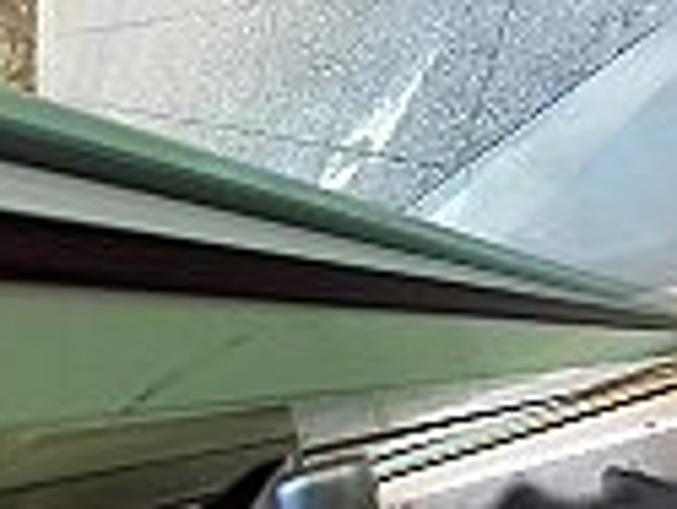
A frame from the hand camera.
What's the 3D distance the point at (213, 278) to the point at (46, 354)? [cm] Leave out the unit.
4.5

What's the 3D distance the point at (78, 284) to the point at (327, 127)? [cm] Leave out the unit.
134.7

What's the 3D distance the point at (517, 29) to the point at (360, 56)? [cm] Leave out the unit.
43.4

